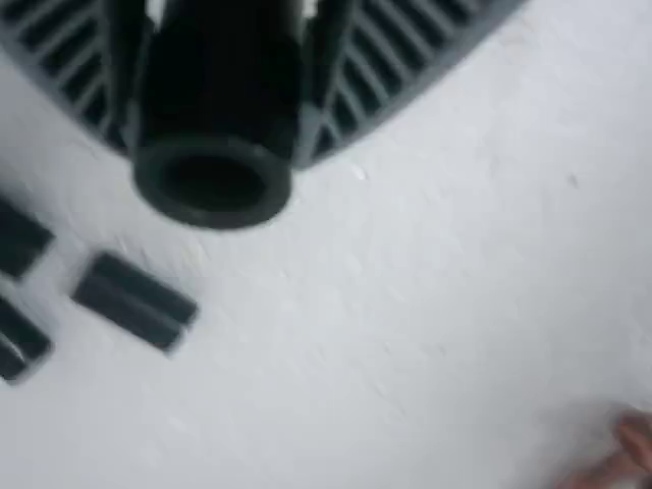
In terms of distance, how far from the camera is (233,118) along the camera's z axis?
7.5 cm

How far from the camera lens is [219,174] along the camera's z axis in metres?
0.09

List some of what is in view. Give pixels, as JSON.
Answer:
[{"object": "held sleeve", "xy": [215, 153]}]

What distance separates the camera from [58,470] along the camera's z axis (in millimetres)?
228
